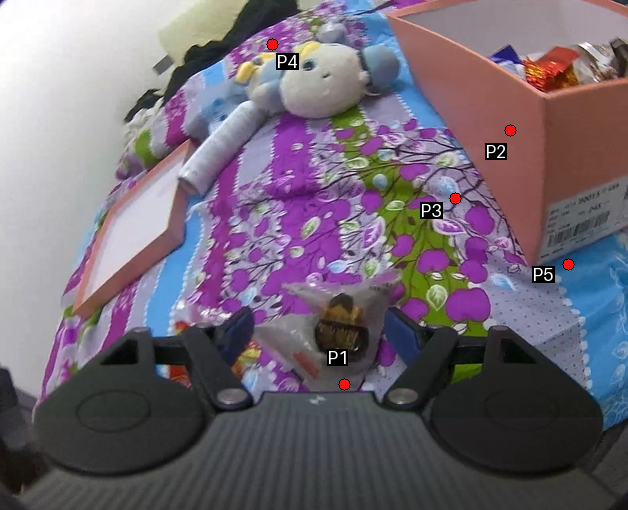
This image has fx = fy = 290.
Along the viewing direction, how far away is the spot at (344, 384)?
0.146 meters
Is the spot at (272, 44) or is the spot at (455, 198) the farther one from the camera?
The spot at (272, 44)
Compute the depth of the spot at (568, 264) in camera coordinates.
0.134 meters
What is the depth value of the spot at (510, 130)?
0.116 meters
